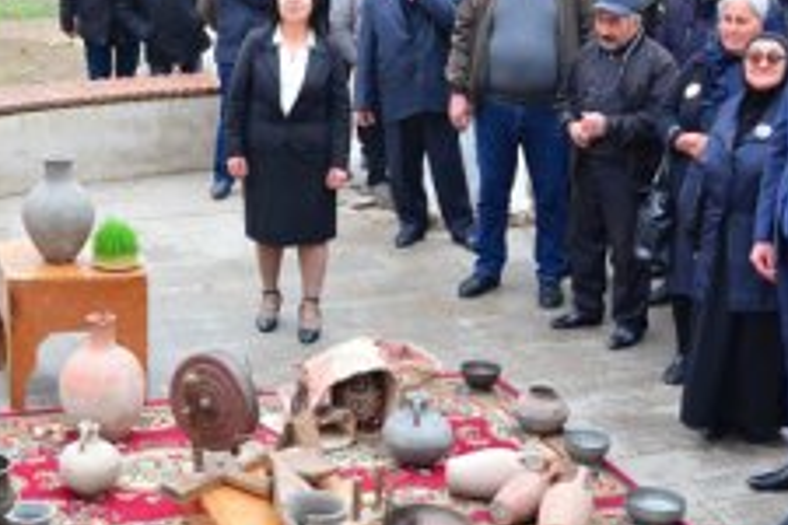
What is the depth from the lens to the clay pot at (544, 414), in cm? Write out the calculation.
Edge pixels: (512, 411), (569, 411)
Physical span parallel to the image plane ≈ 24.0 cm
Apparent span = 569 - 512 = 57 px
Focal length ≈ 1670 px
Depth = focal length * physical span / apparent span = 1670 * 24.0 / 57 = 703.2 cm
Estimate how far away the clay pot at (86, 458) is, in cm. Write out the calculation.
Edge pixels: (88, 420), (88, 498)
Physical span parallel to the image plane ≈ 28.9 cm
Apparent span = 498 - 420 = 78 px
Depth = focal length * physical span / apparent span = 1670 * 28.9 / 78 = 618.8 cm
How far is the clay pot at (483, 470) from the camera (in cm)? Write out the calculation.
Edge pixels: (443, 467), (522, 467)
Physical span parallel to the image plane ≈ 29.4 cm
Apparent span = 522 - 443 = 79 px
Depth = focal length * physical span / apparent span = 1670 * 29.4 / 79 = 621.5 cm
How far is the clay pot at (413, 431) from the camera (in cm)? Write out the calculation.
Edge pixels: (418, 394), (418, 468)
Physical span parallel to the image plane ≈ 29.1 cm
Apparent span = 468 - 394 = 74 px
Depth = focal length * physical span / apparent span = 1670 * 29.1 / 74 = 656.7 cm
